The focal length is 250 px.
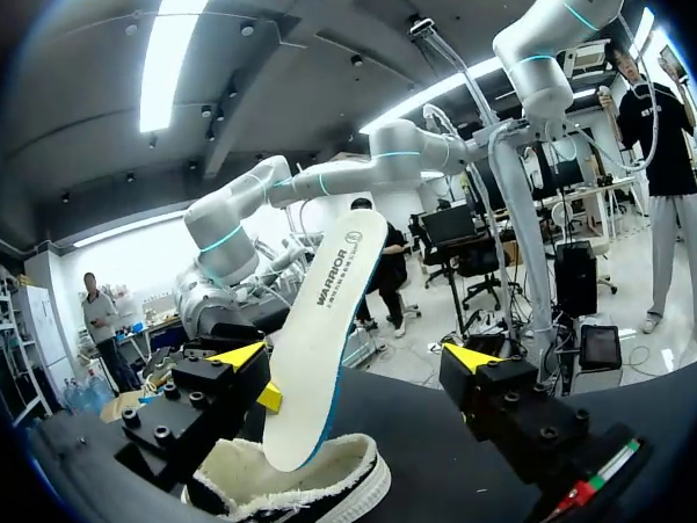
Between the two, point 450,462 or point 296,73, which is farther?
point 296,73

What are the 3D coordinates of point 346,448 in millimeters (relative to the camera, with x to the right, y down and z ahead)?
(-4, 187, 194)

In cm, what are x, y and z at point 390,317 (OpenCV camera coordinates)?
(46.0, 61.7, 264.7)

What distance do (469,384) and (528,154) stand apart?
97.6 centimetres

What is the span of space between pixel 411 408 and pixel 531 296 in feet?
2.65

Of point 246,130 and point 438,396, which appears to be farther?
point 246,130

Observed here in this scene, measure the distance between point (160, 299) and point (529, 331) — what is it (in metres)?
4.97

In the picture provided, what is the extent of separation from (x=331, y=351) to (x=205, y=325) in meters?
0.18

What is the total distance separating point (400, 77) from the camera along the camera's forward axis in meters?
2.90

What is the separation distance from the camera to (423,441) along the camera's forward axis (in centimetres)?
20.5

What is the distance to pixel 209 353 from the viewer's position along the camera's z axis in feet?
0.71

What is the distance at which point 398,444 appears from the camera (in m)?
0.21

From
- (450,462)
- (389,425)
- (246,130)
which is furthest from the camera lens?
(246,130)

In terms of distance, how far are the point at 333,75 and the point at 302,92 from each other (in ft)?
1.76

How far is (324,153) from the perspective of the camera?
494.0 centimetres

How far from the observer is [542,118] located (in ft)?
1.44

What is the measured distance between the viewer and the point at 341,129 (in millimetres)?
4346

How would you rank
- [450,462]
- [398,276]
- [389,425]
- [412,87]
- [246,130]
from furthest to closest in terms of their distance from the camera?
[246,130] → [412,87] → [398,276] → [389,425] → [450,462]

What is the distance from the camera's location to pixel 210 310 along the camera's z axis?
288mm

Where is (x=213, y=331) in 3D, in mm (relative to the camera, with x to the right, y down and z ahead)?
(-154, 79, 242)

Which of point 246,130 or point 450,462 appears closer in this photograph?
point 450,462

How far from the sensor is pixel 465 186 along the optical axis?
1477mm

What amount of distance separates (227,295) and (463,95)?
14.389 ft
